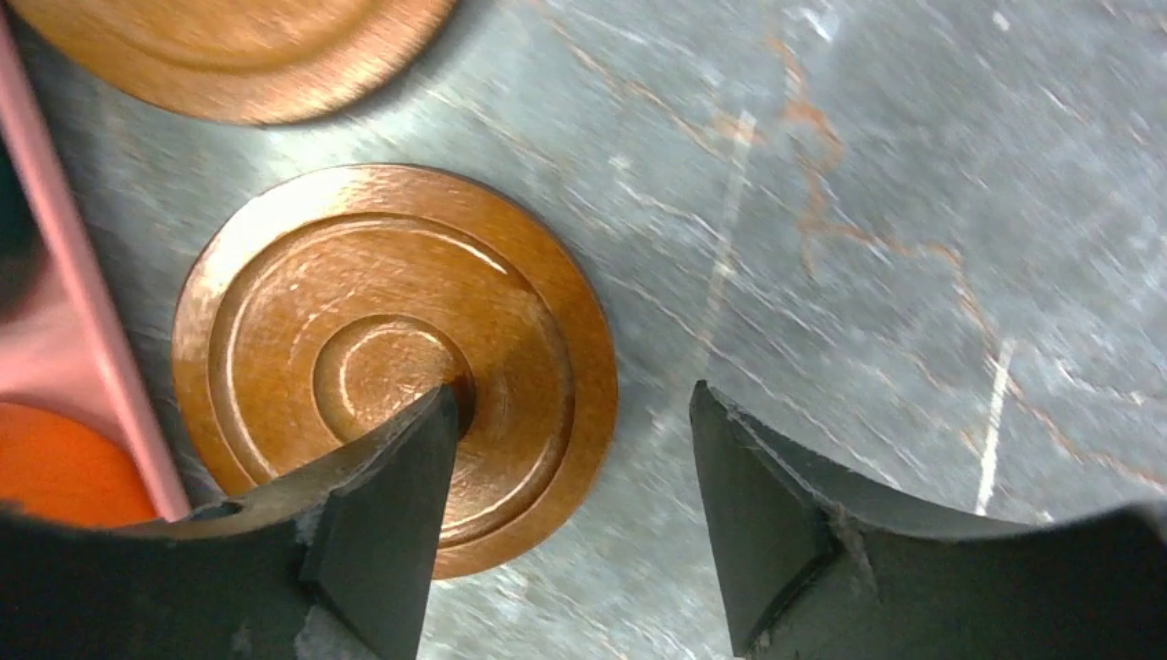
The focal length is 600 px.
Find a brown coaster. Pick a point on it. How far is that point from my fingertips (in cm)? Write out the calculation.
Where the fingertips would meet: at (574, 399), depth ≈ 15.0 cm
Brown coaster: at (383, 285), depth ≈ 14.4 cm
Forward = object depth - fingertip depth = 14.4 - 15.0 = -0.6 cm
Right of the fingertips ≈ -4.6 cm
Down from the fingertips ≈ -2.8 cm
Total distance = sqrt(forward^2 + right^2 + down^2) = sqrt((-0.6)^2 + (-4.6)^2 + (-2.8)^2) = 5.4 cm
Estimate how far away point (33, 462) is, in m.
0.137
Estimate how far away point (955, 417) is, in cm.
15.7
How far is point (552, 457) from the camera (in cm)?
15.6
